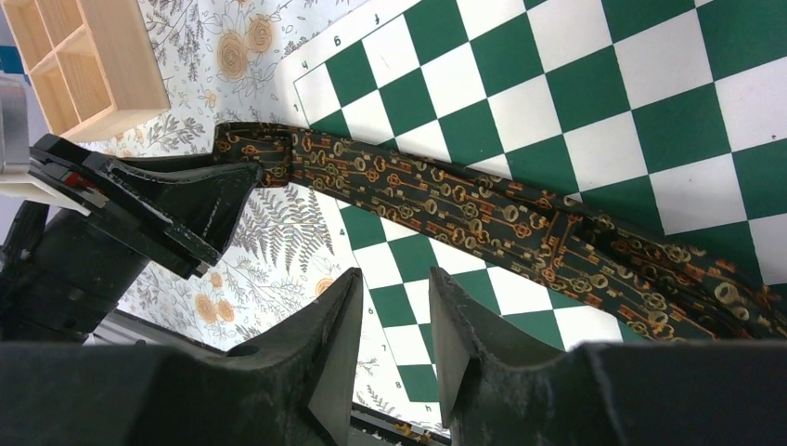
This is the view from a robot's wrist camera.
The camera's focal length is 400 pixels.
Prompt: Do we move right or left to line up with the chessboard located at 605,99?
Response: Right

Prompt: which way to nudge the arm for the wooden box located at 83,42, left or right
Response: Left

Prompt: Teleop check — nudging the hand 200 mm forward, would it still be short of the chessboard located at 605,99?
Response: No

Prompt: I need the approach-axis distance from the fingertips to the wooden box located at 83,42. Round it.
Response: 31 cm

